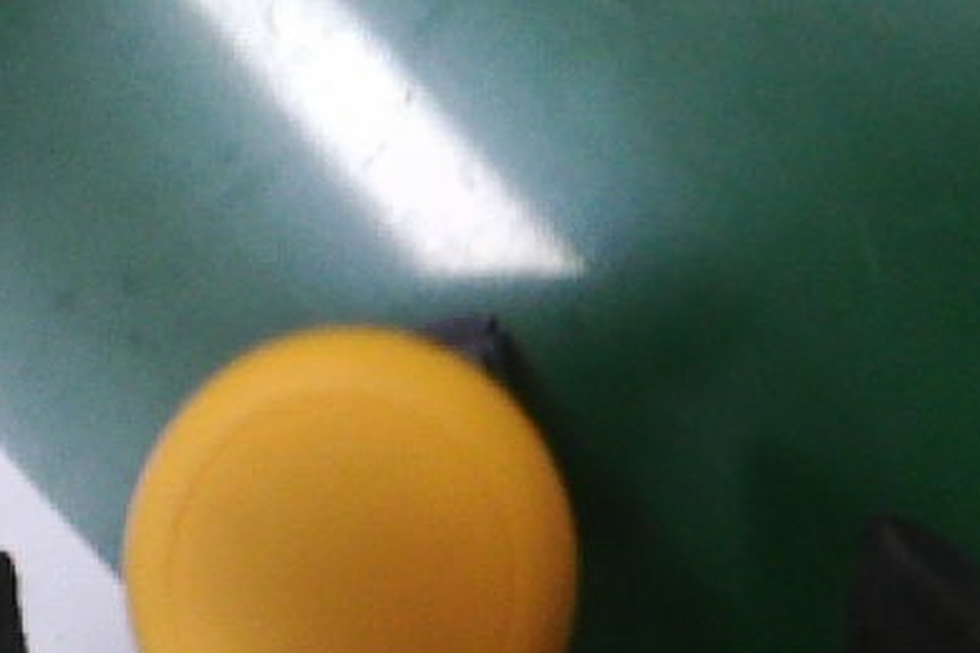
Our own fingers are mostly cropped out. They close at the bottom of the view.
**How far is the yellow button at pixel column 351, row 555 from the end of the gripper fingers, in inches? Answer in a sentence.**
From the fingertips, the distance to the yellow button at pixel column 351, row 555 comes to 0.8 in.

